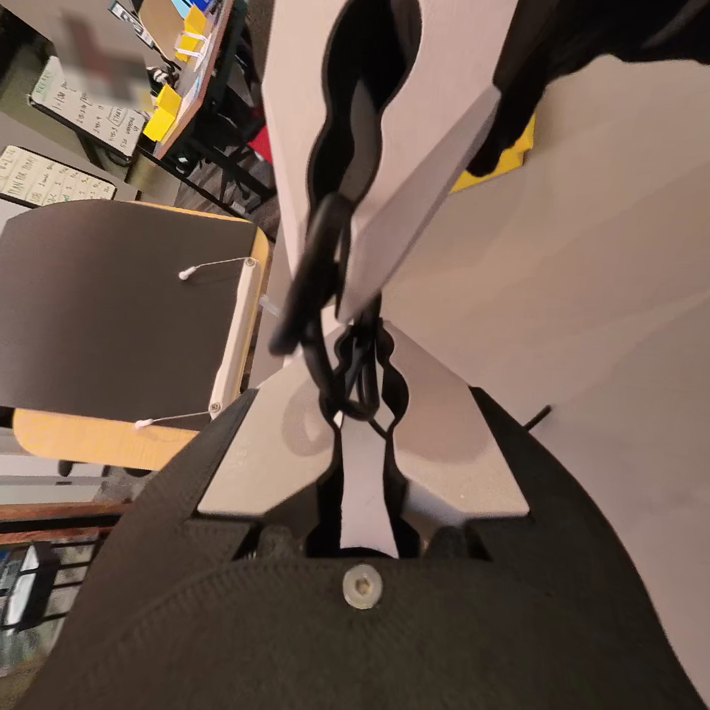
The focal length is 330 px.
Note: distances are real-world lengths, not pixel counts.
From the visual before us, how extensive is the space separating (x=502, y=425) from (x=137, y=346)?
0.450m

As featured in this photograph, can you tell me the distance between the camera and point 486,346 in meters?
0.369

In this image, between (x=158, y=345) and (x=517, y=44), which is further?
(x=158, y=345)

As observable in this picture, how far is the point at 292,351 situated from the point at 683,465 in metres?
0.323

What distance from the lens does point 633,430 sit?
26.4 centimetres

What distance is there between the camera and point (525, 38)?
69mm

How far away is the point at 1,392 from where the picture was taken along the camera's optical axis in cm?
39.9

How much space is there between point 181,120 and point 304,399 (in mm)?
2567

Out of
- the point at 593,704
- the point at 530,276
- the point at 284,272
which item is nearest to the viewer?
the point at 593,704

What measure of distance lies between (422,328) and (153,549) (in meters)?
0.405

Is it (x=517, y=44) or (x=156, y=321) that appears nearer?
(x=517, y=44)

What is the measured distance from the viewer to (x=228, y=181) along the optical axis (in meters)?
3.380

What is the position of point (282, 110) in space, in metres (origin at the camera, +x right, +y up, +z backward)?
(-0.019, 0.065, -0.088)

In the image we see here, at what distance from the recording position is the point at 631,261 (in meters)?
0.298

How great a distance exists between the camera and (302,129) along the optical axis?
3.40 inches

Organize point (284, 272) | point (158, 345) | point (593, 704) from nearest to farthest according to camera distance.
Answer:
point (593, 704) → point (158, 345) → point (284, 272)

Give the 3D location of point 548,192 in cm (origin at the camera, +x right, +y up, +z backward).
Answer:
(22.4, 18.6, -37.1)

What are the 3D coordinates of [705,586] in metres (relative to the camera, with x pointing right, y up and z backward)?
(0.244, -0.161, -0.216)

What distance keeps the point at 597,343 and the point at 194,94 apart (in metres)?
2.490

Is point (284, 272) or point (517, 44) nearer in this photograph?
point (517, 44)

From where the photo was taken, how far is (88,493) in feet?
10.793

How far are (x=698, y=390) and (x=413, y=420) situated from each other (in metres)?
0.301

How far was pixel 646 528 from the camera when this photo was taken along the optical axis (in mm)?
243
